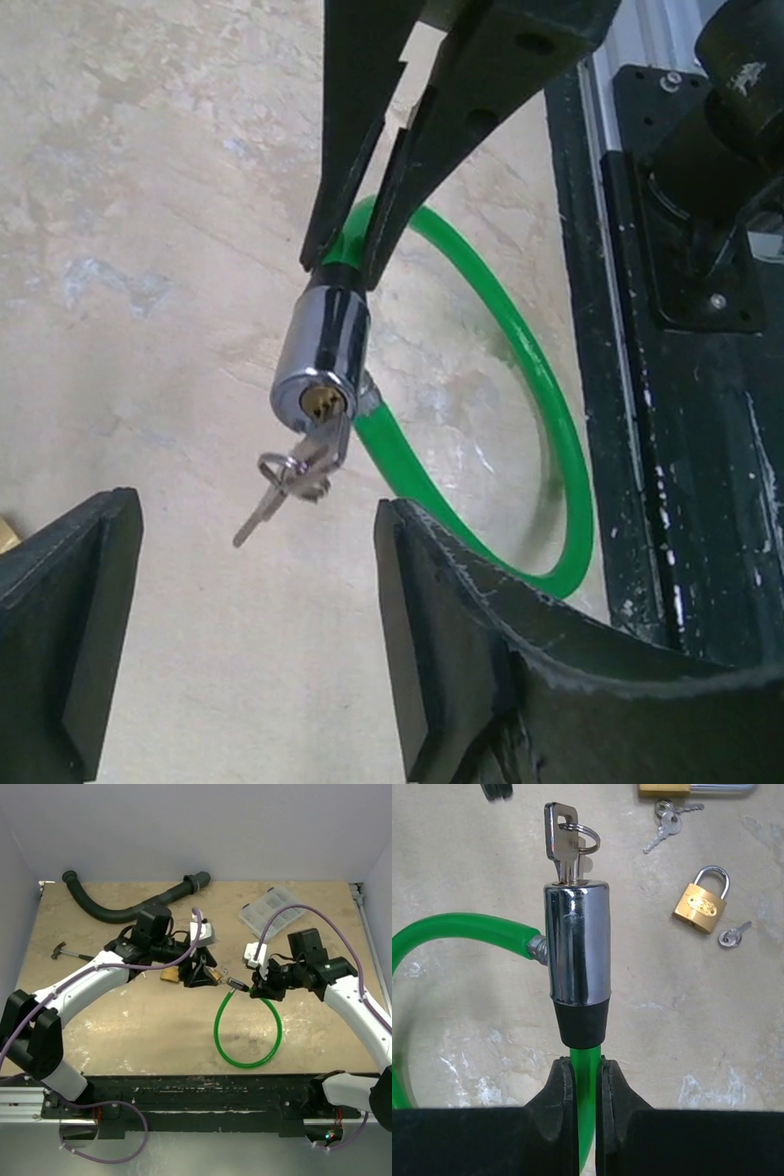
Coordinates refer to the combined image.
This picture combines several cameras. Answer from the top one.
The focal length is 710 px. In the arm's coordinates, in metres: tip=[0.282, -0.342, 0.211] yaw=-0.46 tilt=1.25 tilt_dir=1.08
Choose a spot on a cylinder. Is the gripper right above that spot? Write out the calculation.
Cylinder: pixel (318, 352)
Spot straight below the gripper: (235, 613)
Offset right in the picture: about 0.014 m
Offset up in the picture: about 0.041 m
Picture right, in the arm's axes = (cos(yaw), sin(yaw)) = (cos(-0.46), sin(-0.46)) = (0.896, -0.444)
Picture up, in the arm's axes = (-sin(yaw), cos(yaw)) = (0.444, 0.896)
Move = offset right * picture right + offset up * picture up = 0.014 * (0.896, -0.444) + 0.041 * (0.444, 0.896) = (0.031, 0.031) m
New position = tip + move = (0.282, -0.342) + (0.031, 0.031) = (0.313, -0.311) m
Distance to move = sqrt(0.031^2 + 0.031^2) = 0.044 m
Lined up (within 0.02 m)? 0.044 >= 0.02, so no
